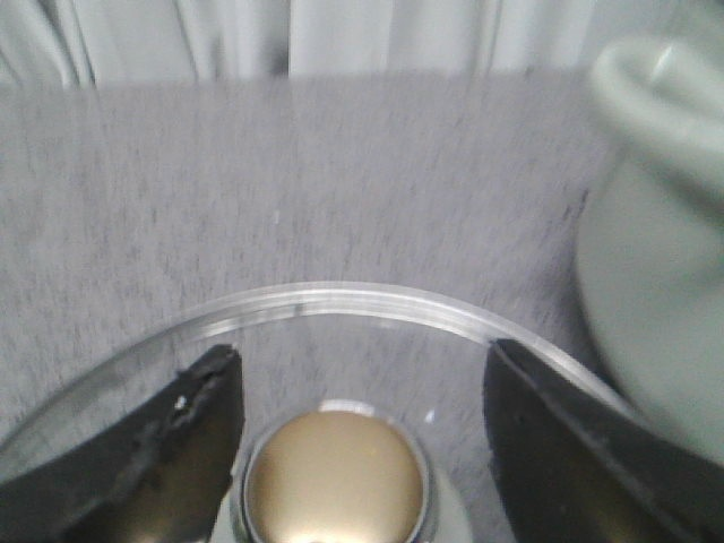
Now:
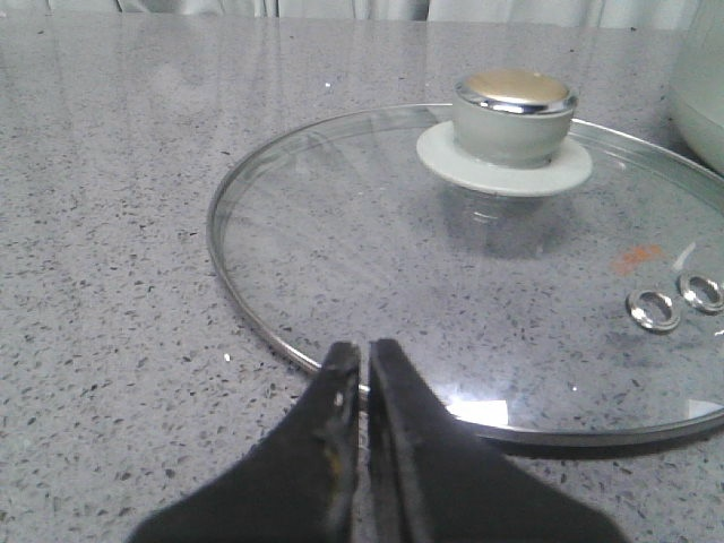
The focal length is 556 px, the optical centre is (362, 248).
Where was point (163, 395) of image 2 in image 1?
out of view
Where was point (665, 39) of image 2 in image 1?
[566, 86]
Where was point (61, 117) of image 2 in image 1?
out of view
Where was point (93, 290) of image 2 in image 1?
out of view
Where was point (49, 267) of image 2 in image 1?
out of view
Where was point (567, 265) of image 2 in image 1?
out of view
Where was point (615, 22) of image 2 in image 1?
[510, 63]
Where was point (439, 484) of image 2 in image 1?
on the gripper
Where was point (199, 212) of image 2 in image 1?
out of view
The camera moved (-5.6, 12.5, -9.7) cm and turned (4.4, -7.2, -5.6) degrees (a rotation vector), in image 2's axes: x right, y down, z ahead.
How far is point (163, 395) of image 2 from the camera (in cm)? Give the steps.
Same point in image 1: out of view, so can't triangulate
Depth by eye ≈ 16.9 cm
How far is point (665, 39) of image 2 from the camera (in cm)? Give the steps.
Same point in image 1: (566, 86)
Lens distortion: small
Corrected for the turn = (566, 86) rotated by (-4.4, 7.2, 5.6) degrees = (659, 148)
Shift in y = 148 - 39 = 109 px
Pixels from centre = 148 - 248 = -100 px
Depth = (focal length * move down - pixels from centre * move ahead) / shift = (556 * 12.5 - (-100) * (-9.7)) / 109 = (6950 - 970) / 109 = 5980 / 109 = 54.9 cm
